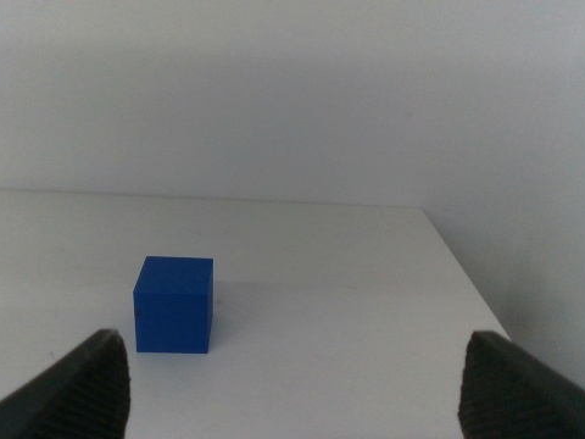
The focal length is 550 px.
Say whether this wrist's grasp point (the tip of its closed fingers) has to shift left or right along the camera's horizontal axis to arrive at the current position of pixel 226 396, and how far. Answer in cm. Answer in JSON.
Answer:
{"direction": "left", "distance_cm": 4.3}

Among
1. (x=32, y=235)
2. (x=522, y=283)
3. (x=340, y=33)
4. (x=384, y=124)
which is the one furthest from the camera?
(x=522, y=283)

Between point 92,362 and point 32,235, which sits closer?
point 92,362

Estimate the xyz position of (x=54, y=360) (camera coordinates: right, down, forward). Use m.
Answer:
(-0.164, 0.097, 0.371)

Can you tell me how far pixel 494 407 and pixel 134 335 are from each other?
34.0 centimetres

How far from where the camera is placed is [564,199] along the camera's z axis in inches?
24.24

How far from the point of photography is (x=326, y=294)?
18.92 inches

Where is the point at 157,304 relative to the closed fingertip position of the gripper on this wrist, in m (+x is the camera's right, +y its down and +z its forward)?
(-0.092, 0.025, 0.249)

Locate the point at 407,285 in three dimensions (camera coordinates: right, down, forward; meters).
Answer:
(0.104, 0.060, 0.505)

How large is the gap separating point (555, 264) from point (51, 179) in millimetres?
582

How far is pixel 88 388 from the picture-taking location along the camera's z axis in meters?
0.095

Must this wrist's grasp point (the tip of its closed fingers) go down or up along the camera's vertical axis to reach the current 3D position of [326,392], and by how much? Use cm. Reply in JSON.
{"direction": "down", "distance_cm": 8.1}

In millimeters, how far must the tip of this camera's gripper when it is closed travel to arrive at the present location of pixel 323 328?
319

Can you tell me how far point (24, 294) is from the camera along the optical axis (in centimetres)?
44.3

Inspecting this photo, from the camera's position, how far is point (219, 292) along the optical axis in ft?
1.541

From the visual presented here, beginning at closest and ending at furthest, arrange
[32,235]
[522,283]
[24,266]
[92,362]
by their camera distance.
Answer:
1. [92,362]
2. [24,266]
3. [32,235]
4. [522,283]

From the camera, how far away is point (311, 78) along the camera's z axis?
2.002ft

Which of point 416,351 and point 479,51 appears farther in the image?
point 479,51

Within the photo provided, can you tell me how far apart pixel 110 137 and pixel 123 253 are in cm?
16.9

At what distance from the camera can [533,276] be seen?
67.3cm

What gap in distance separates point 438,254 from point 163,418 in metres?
0.339

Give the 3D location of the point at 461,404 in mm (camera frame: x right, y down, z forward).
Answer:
(36, 40, 121)

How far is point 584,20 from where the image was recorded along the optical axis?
59.9 cm

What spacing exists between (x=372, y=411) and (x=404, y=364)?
58mm

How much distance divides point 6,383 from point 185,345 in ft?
0.383

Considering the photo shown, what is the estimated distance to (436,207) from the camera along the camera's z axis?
2.240 feet

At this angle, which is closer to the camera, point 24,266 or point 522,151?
point 24,266
